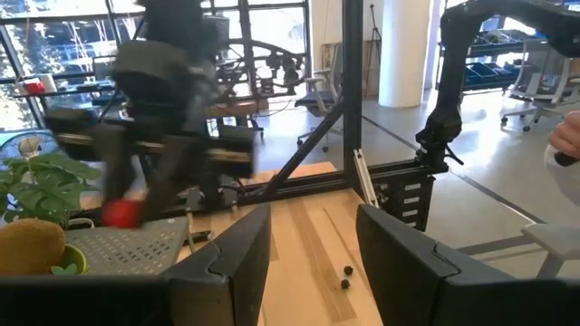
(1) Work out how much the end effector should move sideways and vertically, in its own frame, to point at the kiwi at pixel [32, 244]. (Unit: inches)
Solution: Go 9.1 inches left and 3.6 inches down.
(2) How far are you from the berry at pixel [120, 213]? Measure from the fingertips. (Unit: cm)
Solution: The berry at pixel [120, 213] is 17.1 centimetres away.
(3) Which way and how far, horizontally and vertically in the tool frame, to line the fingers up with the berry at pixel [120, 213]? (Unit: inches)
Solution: You'd move 5.3 inches left and 2.0 inches down.
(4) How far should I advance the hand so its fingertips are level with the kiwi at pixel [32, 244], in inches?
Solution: Still 4.4 inches.
